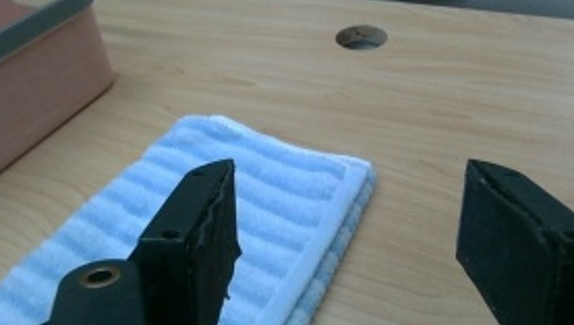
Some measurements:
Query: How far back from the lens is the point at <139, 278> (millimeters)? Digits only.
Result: 68
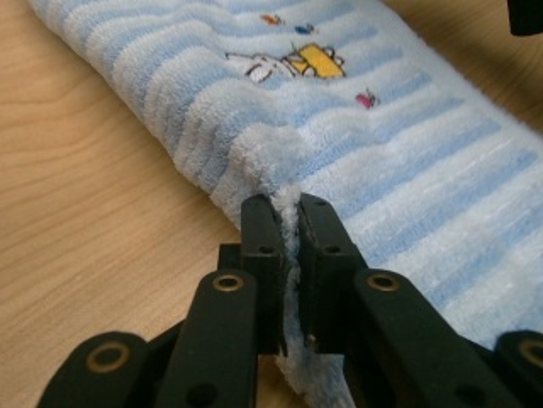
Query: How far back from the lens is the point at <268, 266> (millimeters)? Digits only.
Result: 77
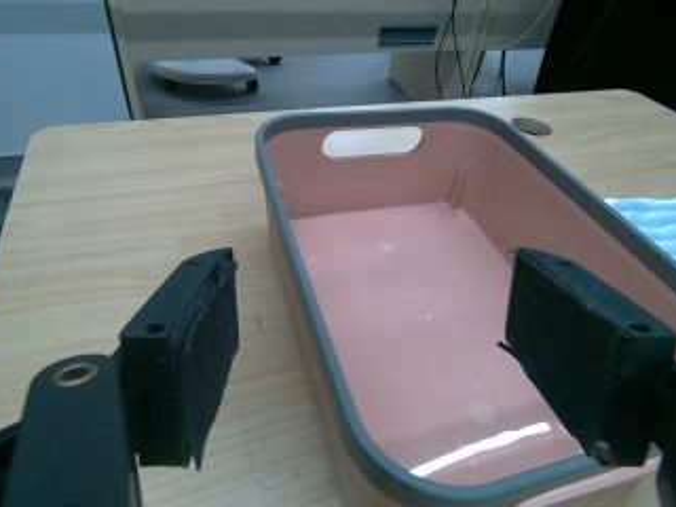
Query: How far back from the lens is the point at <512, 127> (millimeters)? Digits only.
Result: 344
